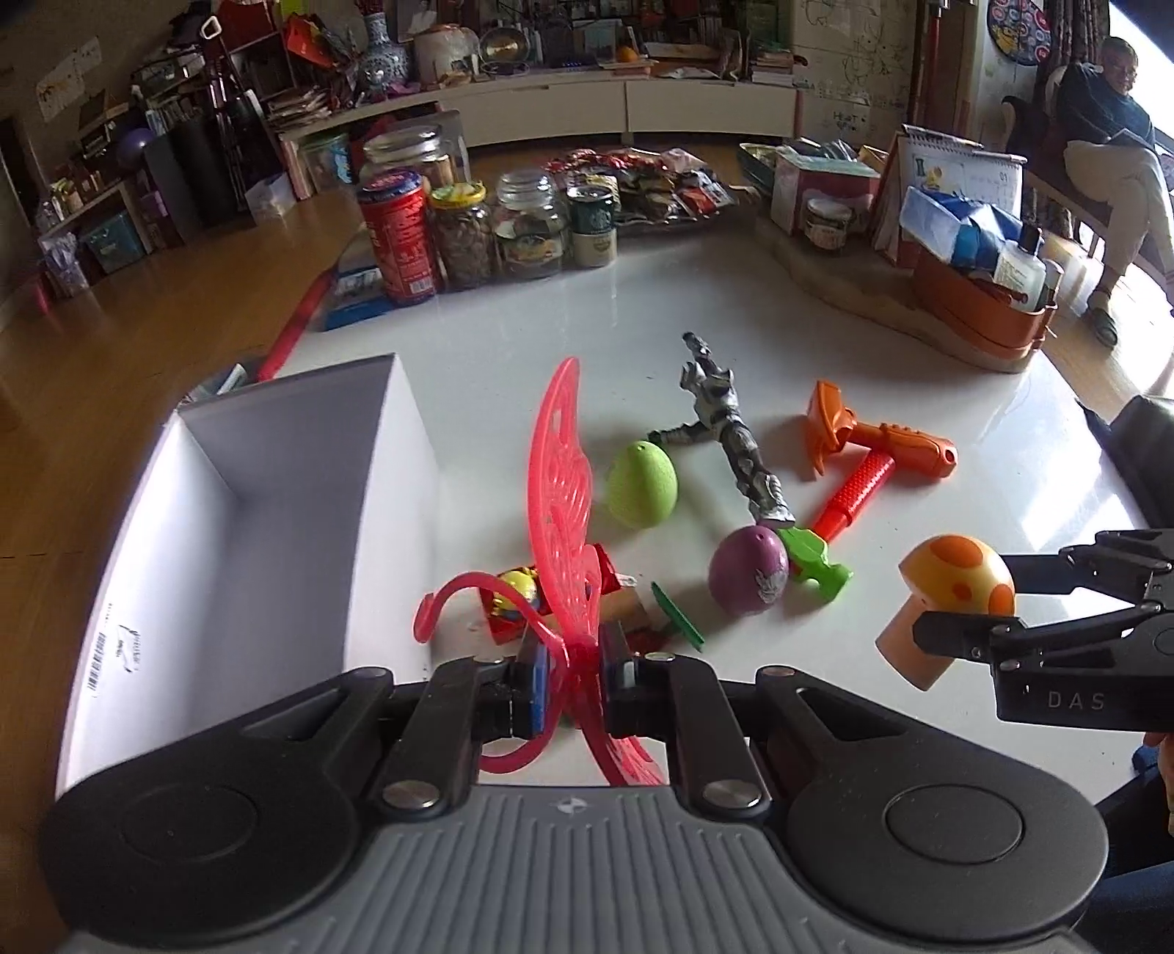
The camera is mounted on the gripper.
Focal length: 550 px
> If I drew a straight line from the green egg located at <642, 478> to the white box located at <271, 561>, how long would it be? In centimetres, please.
29 cm
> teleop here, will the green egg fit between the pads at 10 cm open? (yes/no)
yes
